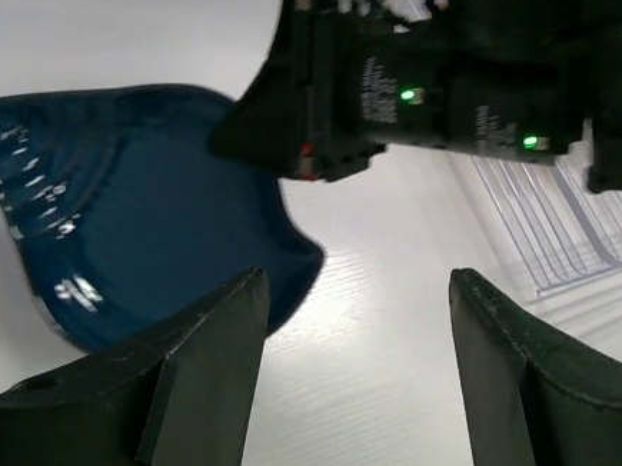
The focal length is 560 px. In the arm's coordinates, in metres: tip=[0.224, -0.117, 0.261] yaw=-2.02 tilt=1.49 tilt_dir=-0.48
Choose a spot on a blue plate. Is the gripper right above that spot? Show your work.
Blue plate: at (132, 222)
Where the gripper would land: (191, 455)
Error right in the picture ≈ -0.066 m
Error up in the picture ≈ 0.109 m
Picture right, in the arm's axes = (cos(yaw), sin(yaw)) = (cos(-2.02), sin(-2.02)) = (-0.434, -0.901)
Picture up, in the arm's axes = (-sin(yaw), cos(yaw)) = (0.901, -0.434)
Move = error right · picture right + error up · picture up = -0.066 · (-0.434, -0.901) + 0.109 · (0.901, -0.434) = (0.127, 0.012) m
New position = tip + move = (0.224, -0.117) + (0.127, 0.012) = (0.351, -0.105) m
Distance to move = √(0.127² + 0.012²) = 0.128 m
Lined up (within 0.02 m)? 0.128 ≥ 0.02, so no
